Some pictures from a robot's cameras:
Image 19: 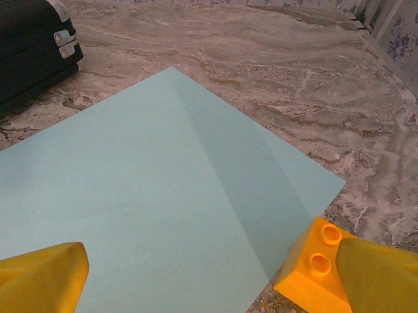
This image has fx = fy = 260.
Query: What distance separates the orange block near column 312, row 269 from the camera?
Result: The depth of the orange block near column 312, row 269 is 108 mm.
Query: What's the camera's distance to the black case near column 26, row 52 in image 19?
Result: The camera is separated from the black case near column 26, row 52 in image 19 by 192 mm.
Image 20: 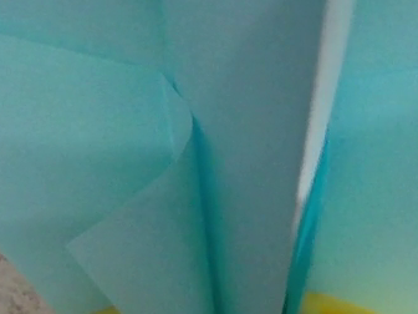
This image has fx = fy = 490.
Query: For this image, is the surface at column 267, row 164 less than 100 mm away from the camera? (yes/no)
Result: Yes.
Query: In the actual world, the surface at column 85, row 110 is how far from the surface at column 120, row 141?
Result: The distance separating the surface at column 85, row 110 and the surface at column 120, row 141 is roughly 8 mm.
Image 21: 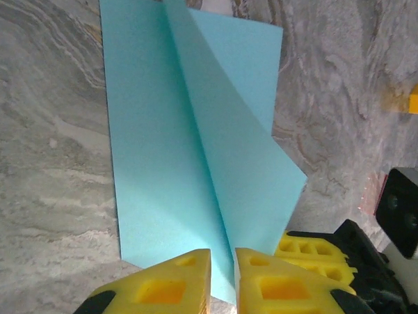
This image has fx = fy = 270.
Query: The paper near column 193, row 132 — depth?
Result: Along the camera's viewing axis, the paper near column 193, row 132 is 128 mm out.
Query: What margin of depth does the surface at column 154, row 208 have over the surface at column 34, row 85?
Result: In this image, the surface at column 154, row 208 is behind the surface at column 34, row 85 by roughly 40 mm.
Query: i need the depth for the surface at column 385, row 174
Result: Relative to the camera, the surface at column 385, row 174 sits at a depth of 384 mm.
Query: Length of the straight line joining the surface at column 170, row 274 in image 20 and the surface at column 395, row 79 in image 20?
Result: The distance separating the surface at column 170, row 274 in image 20 and the surface at column 395, row 79 in image 20 is roughly 51 mm.
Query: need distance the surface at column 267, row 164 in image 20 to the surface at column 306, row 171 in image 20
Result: The vector from the surface at column 267, row 164 in image 20 to the surface at column 306, row 171 in image 20 has a length of 6 mm.
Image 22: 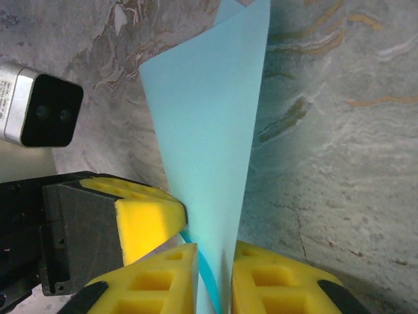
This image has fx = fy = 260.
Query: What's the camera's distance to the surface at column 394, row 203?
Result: Looking through the camera, the surface at column 394, row 203 is about 65 mm away.
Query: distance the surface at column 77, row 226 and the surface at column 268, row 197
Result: Straight-line distance, the surface at column 77, row 226 to the surface at column 268, row 197: 100 mm.
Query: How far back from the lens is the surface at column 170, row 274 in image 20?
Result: The surface at column 170, row 274 in image 20 is at a depth of 75 mm.
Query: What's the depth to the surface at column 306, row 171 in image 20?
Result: The photo places the surface at column 306, row 171 in image 20 at a depth of 73 mm.
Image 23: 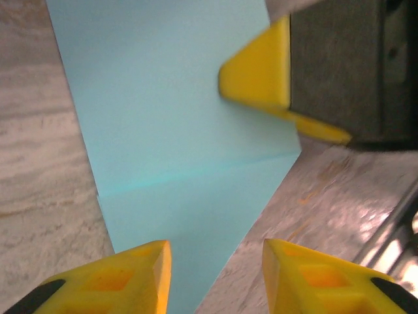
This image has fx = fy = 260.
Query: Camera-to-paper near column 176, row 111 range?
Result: The paper near column 176, row 111 appears at a camera distance of 132 mm.
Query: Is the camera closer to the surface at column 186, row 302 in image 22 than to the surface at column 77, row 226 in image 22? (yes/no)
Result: Yes.
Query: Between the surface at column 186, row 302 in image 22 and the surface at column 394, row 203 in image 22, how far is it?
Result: The Euclidean distance from the surface at column 394, row 203 in image 22 to the surface at column 186, row 302 in image 22 measures 58 mm.
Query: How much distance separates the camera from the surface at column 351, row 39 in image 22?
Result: Seen from the camera, the surface at column 351, row 39 in image 22 lies at a depth of 66 mm.
